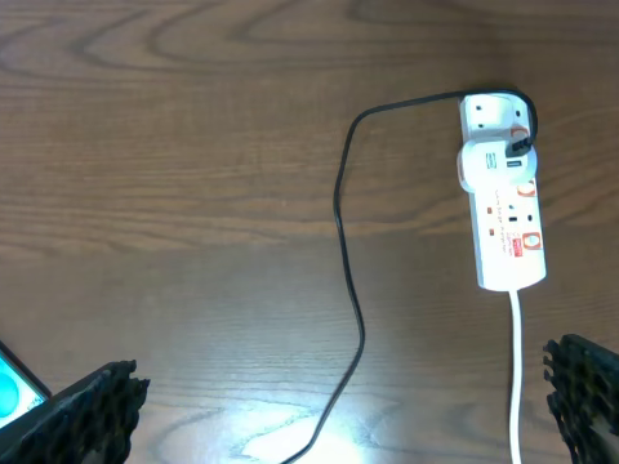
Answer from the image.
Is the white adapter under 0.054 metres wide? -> no
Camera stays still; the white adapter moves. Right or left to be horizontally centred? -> left
